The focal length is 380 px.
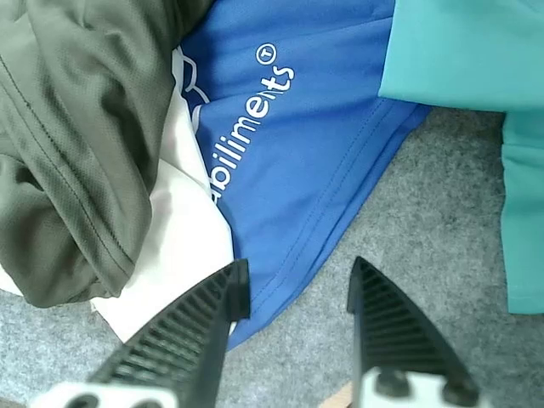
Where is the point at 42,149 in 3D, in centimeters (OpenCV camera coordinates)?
(-12.0, -2.9, 20.4)

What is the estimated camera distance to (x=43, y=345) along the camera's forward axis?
280 millimetres

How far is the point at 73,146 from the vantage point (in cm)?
20.8

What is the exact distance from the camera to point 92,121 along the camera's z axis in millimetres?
195

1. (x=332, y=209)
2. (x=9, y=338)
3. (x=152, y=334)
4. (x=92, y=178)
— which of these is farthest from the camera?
(x=9, y=338)

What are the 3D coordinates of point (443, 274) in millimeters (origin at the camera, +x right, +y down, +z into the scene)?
(102, 42, 229)

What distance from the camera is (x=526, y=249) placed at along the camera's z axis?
220 mm

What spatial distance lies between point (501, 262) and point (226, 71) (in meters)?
0.198

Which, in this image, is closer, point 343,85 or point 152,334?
point 152,334

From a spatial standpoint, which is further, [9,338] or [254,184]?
[9,338]

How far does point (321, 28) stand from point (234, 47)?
53 mm

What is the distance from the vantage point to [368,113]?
0.732 feet

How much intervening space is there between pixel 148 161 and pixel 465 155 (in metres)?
0.183

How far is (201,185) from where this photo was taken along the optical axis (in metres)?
0.242

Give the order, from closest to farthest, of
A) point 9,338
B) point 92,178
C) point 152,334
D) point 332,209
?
point 152,334 → point 92,178 → point 332,209 → point 9,338

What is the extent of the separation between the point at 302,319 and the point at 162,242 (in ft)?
0.331

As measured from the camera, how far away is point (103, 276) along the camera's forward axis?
21.6 centimetres

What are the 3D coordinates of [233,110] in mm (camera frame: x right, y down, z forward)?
(-23, -57, 233)

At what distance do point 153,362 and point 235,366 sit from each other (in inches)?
7.27

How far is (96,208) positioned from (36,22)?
10.0cm

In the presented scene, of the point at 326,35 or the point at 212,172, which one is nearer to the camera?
the point at 326,35

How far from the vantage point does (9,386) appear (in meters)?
0.288

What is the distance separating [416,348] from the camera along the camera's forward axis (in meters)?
0.088
